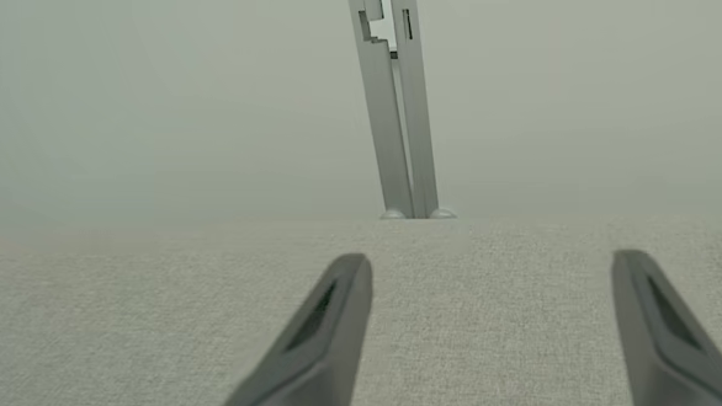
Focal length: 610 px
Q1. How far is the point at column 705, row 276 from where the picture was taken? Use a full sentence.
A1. Looking through the camera, the point at column 705, row 276 is about 363 mm away.

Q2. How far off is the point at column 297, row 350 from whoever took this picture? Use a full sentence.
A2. The point at column 297, row 350 sits 89 mm from the camera.

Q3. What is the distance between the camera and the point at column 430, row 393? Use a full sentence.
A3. From the lens, the point at column 430, row 393 is about 307 mm away.

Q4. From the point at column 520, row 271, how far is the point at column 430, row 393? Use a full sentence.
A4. From the point at column 520, row 271 to the point at column 430, row 393 it is 131 mm.

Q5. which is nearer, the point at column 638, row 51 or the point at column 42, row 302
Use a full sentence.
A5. For the point at column 638, row 51 versus the point at column 42, row 302, closer to the camera is the point at column 42, row 302.

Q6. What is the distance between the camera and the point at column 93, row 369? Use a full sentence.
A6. The point at column 93, row 369 lies at roughly 378 mm from the camera.

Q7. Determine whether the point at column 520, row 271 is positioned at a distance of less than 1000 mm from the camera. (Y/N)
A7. Y.

